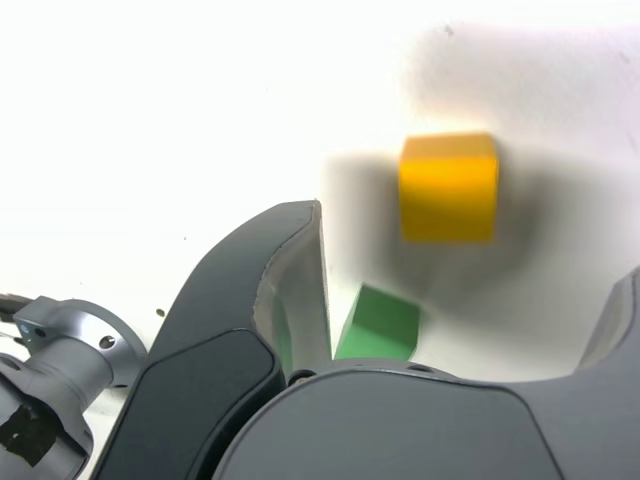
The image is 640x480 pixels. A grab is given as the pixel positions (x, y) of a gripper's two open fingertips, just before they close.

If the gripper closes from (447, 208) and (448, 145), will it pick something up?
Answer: No

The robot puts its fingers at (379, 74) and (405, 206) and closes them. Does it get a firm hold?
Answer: No

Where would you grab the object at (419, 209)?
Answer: [[383, 181], [514, 176]]

